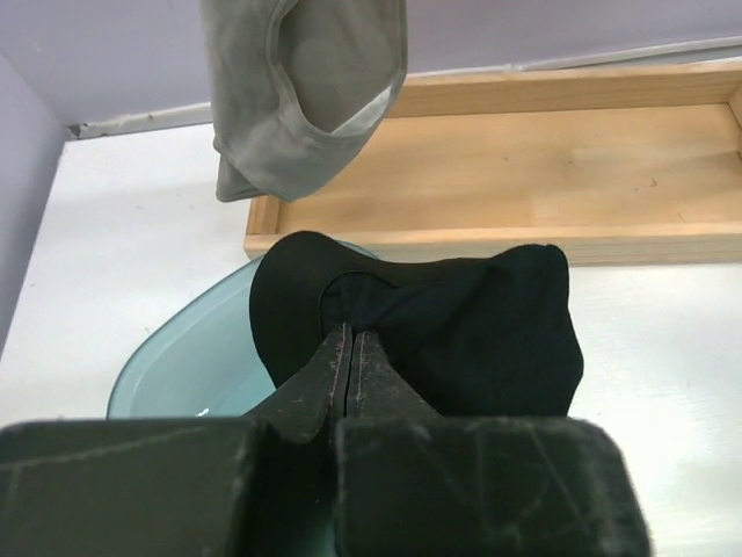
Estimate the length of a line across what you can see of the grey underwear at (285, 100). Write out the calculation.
Real span: about 12.1 cm
Edge pixels: (211, 100), (394, 100)
Span in the image = 394 - 211 = 183 px
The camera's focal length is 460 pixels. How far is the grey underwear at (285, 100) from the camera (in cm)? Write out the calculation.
Depth = focal length * real span / span in the image = 460 * 12.1 / 183 = 30.4 cm
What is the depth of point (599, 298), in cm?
44.2
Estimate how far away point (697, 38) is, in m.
0.611
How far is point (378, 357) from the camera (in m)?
0.112
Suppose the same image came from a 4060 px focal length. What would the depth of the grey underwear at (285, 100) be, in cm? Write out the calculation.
Depth = focal length * real span / span in the image = 4060 * 12.1 / 183 = 268.4 cm
